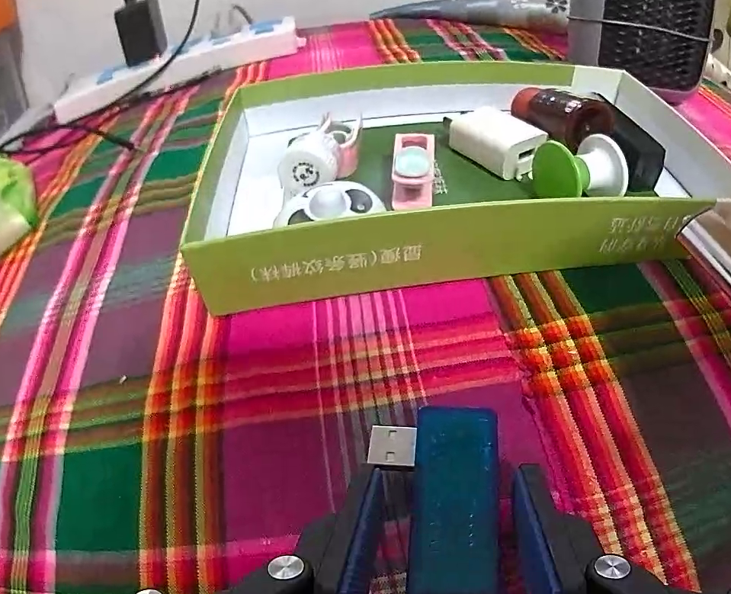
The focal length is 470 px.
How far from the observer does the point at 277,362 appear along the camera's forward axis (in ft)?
0.512

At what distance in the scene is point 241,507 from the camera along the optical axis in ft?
0.401

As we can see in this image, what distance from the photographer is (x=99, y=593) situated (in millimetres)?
105

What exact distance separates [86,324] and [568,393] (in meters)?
0.194

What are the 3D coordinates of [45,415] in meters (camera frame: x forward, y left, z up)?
(0.150, 0.129, -0.040)

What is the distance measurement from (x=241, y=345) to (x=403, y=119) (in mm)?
172

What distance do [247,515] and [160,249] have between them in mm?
137

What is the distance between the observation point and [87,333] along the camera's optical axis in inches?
6.99

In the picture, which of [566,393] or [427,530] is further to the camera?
[566,393]

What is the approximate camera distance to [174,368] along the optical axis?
0.158 meters

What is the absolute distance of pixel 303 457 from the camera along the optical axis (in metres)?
0.131

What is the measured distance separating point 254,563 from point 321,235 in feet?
0.328

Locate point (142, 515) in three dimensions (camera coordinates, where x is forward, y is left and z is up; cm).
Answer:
(12.2, 7.2, -6.3)

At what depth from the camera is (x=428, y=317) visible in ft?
0.534

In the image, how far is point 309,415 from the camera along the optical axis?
0.461 feet

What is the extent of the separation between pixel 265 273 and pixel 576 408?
11.2 centimetres

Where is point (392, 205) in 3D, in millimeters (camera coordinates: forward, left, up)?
(201, -11, 40)

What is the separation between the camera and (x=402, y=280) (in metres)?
0.169

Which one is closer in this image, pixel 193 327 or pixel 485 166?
pixel 193 327

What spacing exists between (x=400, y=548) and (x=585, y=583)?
5.8 cm

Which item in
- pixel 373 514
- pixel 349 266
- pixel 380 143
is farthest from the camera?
pixel 380 143

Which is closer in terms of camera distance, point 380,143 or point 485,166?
point 485,166

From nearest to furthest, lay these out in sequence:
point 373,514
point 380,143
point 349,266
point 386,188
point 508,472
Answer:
point 373,514 < point 508,472 < point 349,266 < point 386,188 < point 380,143
